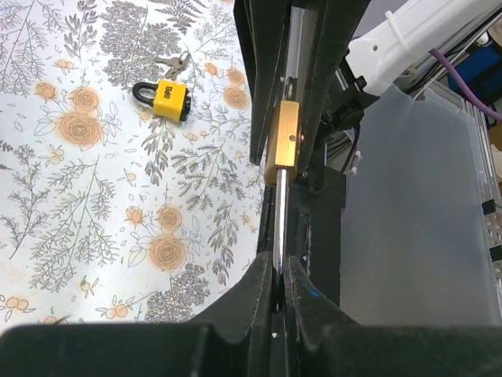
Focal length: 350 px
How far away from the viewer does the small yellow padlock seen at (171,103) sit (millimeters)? Looks like 434 millimeters.
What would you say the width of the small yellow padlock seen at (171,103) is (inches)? Close to 1.8 inches.
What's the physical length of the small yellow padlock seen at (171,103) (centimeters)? around 7.1 centimeters
